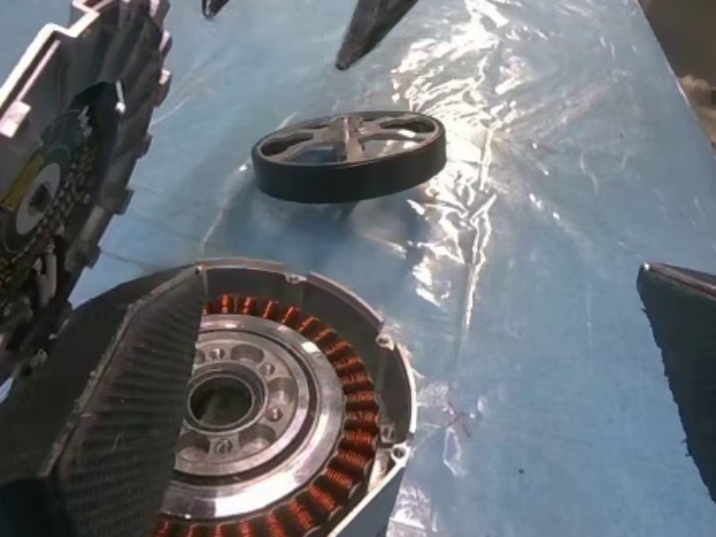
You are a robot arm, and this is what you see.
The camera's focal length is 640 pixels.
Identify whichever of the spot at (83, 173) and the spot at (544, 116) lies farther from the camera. the spot at (544, 116)
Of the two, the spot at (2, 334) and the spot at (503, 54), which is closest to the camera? the spot at (2, 334)
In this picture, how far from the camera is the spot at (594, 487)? 17.6 cm
